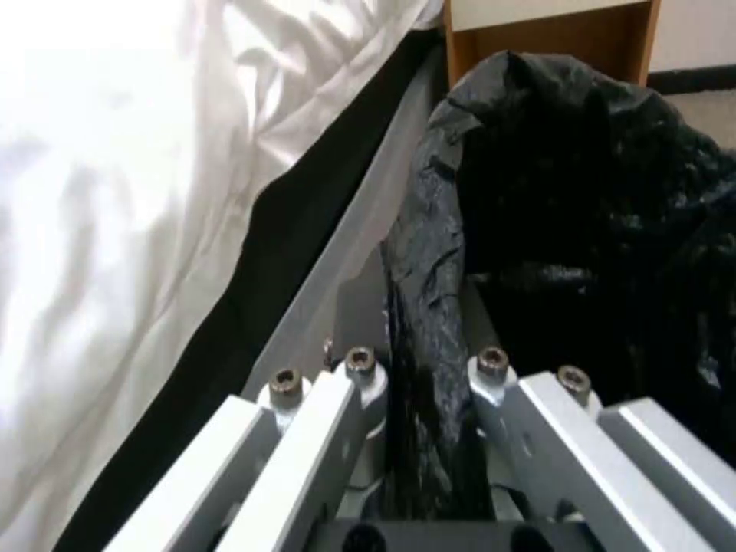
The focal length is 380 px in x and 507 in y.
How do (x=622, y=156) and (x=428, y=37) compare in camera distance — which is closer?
(x=622, y=156)

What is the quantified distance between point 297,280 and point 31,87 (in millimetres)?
352

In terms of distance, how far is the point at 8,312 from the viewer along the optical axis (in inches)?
7.83

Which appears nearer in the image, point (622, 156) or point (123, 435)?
point (622, 156)

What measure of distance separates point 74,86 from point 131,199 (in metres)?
0.058

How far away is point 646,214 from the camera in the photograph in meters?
0.170

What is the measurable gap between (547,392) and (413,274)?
4.6 centimetres

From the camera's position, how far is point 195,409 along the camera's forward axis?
1.273ft

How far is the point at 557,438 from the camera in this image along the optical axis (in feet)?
0.232

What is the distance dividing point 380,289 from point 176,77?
0.248m

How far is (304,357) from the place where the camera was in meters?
0.511

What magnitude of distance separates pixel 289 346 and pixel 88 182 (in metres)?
0.299

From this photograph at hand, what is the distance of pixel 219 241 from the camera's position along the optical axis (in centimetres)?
33.3

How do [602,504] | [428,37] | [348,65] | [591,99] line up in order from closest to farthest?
[602,504] → [591,99] → [348,65] → [428,37]

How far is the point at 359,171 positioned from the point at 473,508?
2.072ft

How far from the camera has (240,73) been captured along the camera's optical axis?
337 mm

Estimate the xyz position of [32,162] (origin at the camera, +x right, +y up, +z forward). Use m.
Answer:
(-0.186, 0.047, 0.204)

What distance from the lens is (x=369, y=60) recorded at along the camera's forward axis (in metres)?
0.577

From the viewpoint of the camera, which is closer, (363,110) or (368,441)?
(368,441)

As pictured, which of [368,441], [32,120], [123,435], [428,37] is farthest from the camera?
[428,37]

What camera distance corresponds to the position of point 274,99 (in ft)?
1.259

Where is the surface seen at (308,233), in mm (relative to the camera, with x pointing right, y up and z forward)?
(-87, 46, 553)

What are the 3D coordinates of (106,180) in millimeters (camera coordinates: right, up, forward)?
(-169, 46, 239)
